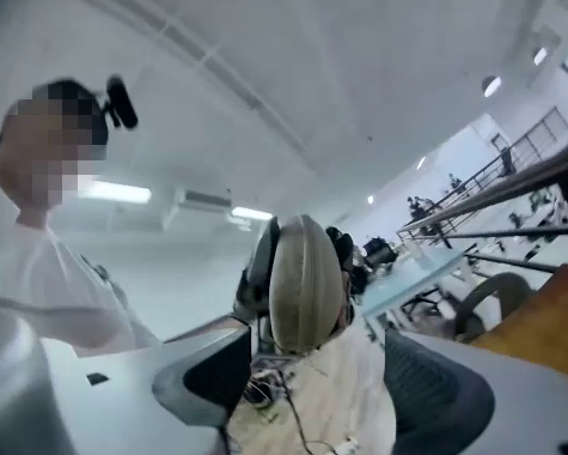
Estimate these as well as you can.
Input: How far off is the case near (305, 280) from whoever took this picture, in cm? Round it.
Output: 13 cm
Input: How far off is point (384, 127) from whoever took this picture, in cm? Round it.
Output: 352 cm
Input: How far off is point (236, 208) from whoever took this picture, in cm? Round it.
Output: 312 cm
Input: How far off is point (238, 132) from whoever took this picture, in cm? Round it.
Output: 254 cm
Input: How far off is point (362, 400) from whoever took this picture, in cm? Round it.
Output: 101 cm
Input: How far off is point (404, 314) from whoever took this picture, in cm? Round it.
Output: 194 cm
